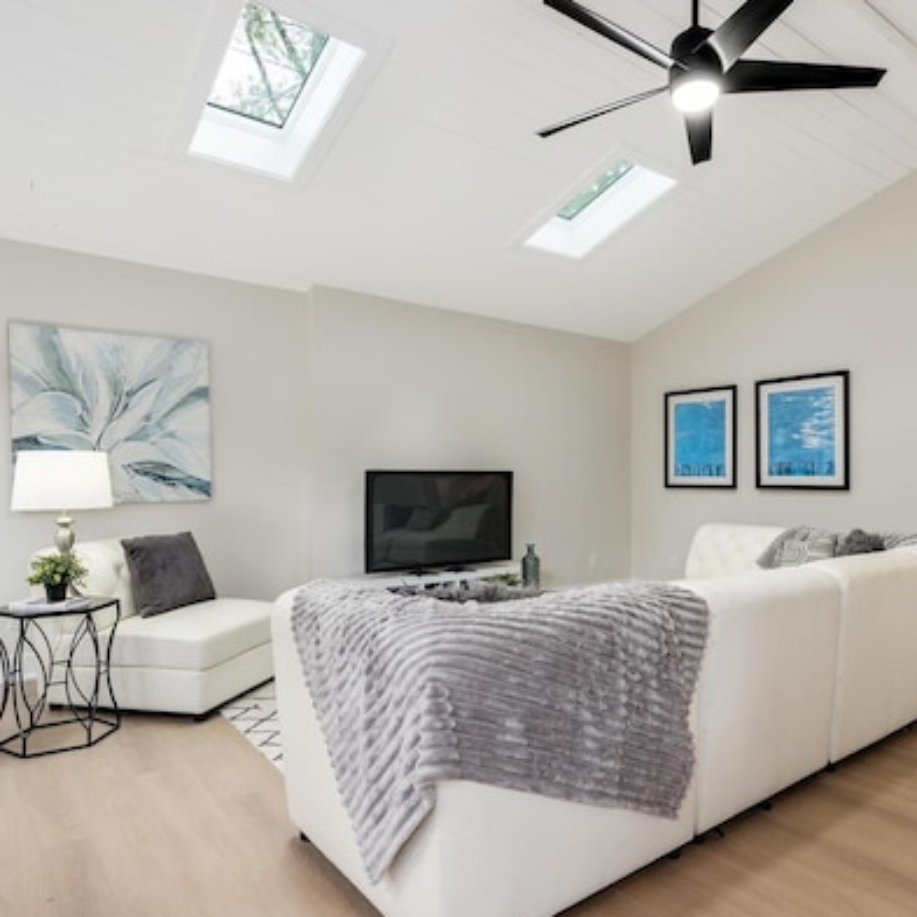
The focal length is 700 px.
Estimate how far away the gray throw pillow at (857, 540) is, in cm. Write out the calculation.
Endpoints: (836, 546), (885, 540)
True size ≈ 24.7 cm
Apparent size = √((885 - 836)² + (546 - 540)²) = 49 px
Depth = focal length · true size / apparent size = 700 · 24.7 / 49 = 352.9 cm
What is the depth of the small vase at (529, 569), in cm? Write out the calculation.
Endpoints: (530, 543), (530, 589)
True size ≈ 36.4 cm
Apparent size = 589 - 543 = 46 px
Depth = focal length · true size / apparent size = 700 · 36.4 / 46 = 553.9 cm
